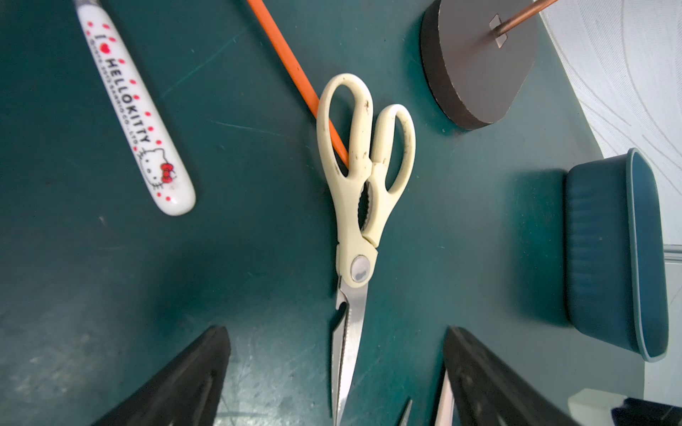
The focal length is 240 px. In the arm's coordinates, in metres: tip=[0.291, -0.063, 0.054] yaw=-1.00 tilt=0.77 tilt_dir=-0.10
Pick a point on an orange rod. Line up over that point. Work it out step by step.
Orange rod: at (295, 73)
Where the gripper would land: (296, 311)
Offset right in the image ≈ -0.006 m
Offset up in the image ≈ 0.126 m
Image right, in the arm's axes = (cos(yaw), sin(yaw)) = (cos(-1.00), sin(-1.00)) = (0.540, -0.841)
Image up, in the arm's axes = (-sin(yaw), cos(yaw)) = (0.841, 0.540)
Move = offset right × image right + offset up × image up = -0.006 × (0.540, -0.841) + 0.126 × (0.841, 0.540) = (0.103, 0.073) m
Goal = tip + move = (0.291, -0.063) + (0.103, 0.073) = (0.394, 0.010) m
Distance to move = √(0.103² + 0.073²) = 0.126 m
Lined up before moving (within 0.02 m)? 0.126 ≥ 0.02, so no
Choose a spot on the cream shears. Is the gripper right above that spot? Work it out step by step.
Cream shears: at (354, 206)
Where the gripper would land: (296, 311)
Offset right in the image ≈ 0.029 m
Offset up in the image ≈ 0.055 m
Image right, in the arm's axes = (cos(yaw), sin(yaw)) = (cos(-1.00), sin(-1.00)) = (0.540, -0.841)
Image up, in the arm's axes = (-sin(yaw), cos(yaw)) = (0.841, 0.540)
Move = offset right × image right + offset up × image up = 0.029 × (0.540, -0.841) + 0.055 × (0.841, 0.540) = (0.062, 0.005) m
Goal = tip + move = (0.291, -0.063) + (0.062, 0.005) = (0.353, -0.058) m
Distance to move = √(0.062² + 0.005²) = 0.062 m
Lined up (within 0.02 m)? 0.062 ≥ 0.02, so no
